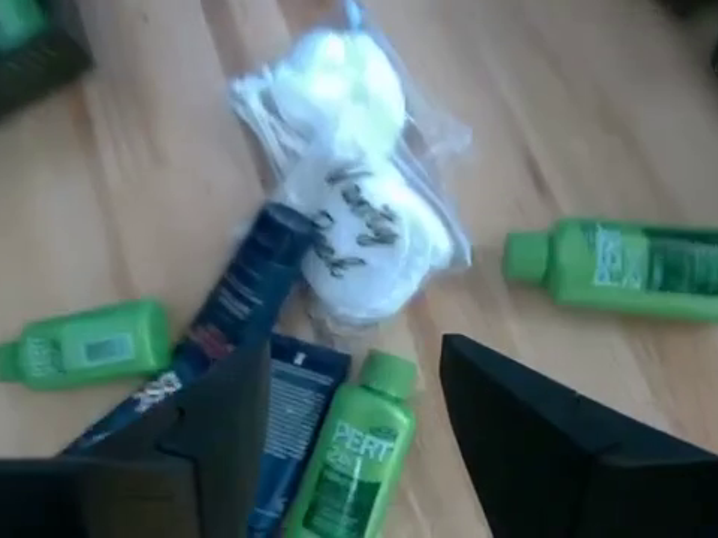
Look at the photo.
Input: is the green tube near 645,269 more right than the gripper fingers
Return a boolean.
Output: True
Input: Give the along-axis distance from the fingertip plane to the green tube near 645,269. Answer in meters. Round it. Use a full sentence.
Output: For the fingertips to be even with the green tube near 645,269, the arm must advance 0.08 metres.
